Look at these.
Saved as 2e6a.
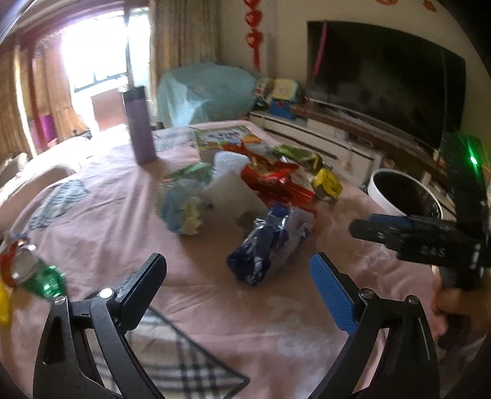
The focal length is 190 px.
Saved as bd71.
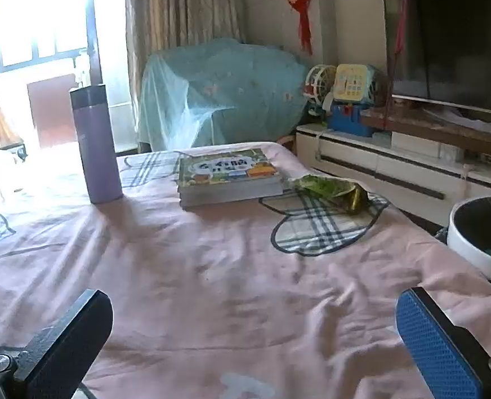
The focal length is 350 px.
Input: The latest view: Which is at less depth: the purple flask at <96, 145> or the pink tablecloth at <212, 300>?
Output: The pink tablecloth
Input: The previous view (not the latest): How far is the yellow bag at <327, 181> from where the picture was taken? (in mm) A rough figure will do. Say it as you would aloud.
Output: Two hundred seventy-eight millimetres
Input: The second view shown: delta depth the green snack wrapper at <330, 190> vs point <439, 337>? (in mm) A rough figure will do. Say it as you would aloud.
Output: Three hundred ninety-two millimetres
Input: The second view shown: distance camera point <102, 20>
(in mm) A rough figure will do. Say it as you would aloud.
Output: Two thousand one hundred eighty-nine millimetres
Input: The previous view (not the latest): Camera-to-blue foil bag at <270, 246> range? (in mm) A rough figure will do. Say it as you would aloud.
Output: One hundred eighty-five millimetres
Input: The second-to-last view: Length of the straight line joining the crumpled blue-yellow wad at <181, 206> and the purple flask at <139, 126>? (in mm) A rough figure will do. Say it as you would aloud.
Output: Two hundred ninety millimetres
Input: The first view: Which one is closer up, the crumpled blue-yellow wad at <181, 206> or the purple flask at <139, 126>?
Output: The crumpled blue-yellow wad
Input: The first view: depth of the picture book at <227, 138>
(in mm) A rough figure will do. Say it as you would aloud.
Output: Four hundred fifty-eight millimetres
